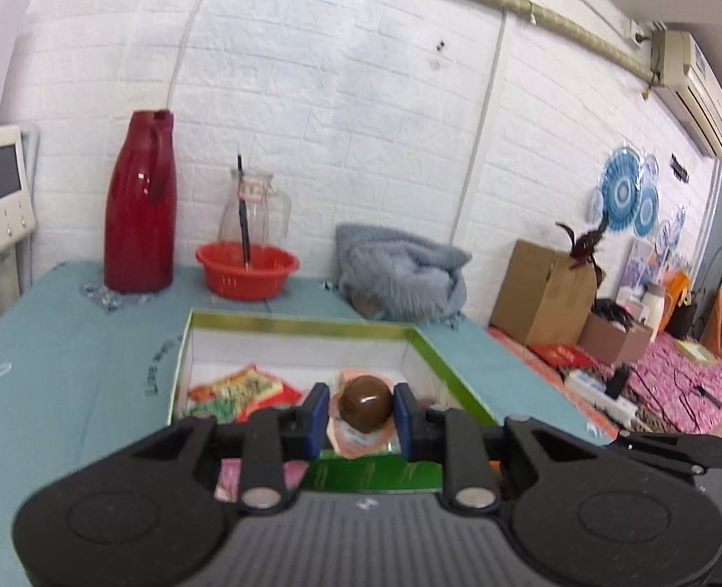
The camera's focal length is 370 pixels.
How far into the scene is the surface at x=656, y=461, counting from the camera? In m, please. Round it. Use a full sentence.
Answer:
In this image, the depth of the surface at x=656, y=461 is roughly 0.13 m.
Given the surface at x=281, y=196 and the surface at x=676, y=279, return the one farther from the camera. Use a full sentence.
Answer:
When the surface at x=281, y=196 and the surface at x=676, y=279 are compared by camera distance, the farther is the surface at x=676, y=279.
how far between the surface at x=656, y=461 and the surface at x=171, y=123
In m, please. Round it. Use a full sentence.
Answer:
The segment joining the surface at x=656, y=461 and the surface at x=171, y=123 has a length of 0.69 m.
Which one is closer up, the surface at x=660, y=150 or the surface at x=378, y=190? Use a full sentence.
Answer:
For the surface at x=660, y=150 versus the surface at x=378, y=190, closer to the camera is the surface at x=378, y=190.
what depth is the surface at x=171, y=123 at
In m, please. Round it. Use a full sentence.
Answer:
The photo places the surface at x=171, y=123 at a depth of 0.49 m.
Q: distance between the surface at x=281, y=196 and the surface at x=660, y=150? In m, please. Round it. Use a full sentence.
Answer:
Between the surface at x=281, y=196 and the surface at x=660, y=150, the distance is 1.45 m.
Estimate how far from the lens the surface at x=398, y=396 is. In m, please. Round it. Use a full sentence.
Answer:
Measured from the camera, the surface at x=398, y=396 is 0.12 m away.
What's the straight distance from the surface at x=398, y=396 over to the surface at x=676, y=279? In m, please. Round it. Reply in plain English.
Answer:
Straight-line distance, the surface at x=398, y=396 to the surface at x=676, y=279: 1.92 m.
